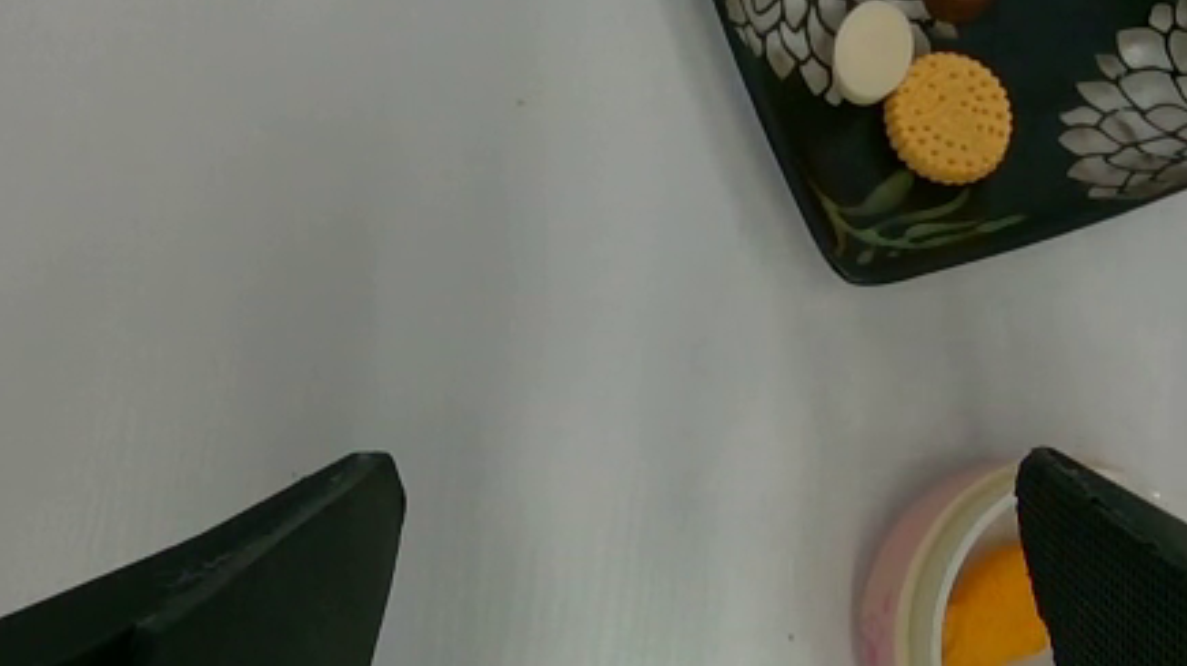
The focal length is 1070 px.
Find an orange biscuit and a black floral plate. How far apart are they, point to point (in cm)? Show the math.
Orange biscuit: at (948, 113), depth ≈ 37.4 cm
Black floral plate: at (1106, 39), depth ≈ 40.6 cm
Offset across the image ≈ 7.7 cm
Depth offset = 40.6 − 37.4 = 3.2 cm
Straight-line distance = √(offset across the image² + depth offset²) = √(7.7² + 3.2²) = 8.3 cm
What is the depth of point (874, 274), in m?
0.349
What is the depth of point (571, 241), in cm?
35.8
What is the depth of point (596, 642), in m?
0.342
